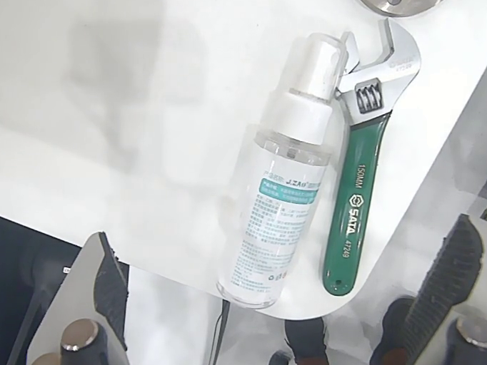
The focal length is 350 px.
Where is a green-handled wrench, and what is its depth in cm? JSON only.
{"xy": [368, 92], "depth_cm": 16.8}
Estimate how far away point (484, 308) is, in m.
0.080
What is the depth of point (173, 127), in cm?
19.5
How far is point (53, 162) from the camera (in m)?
0.210
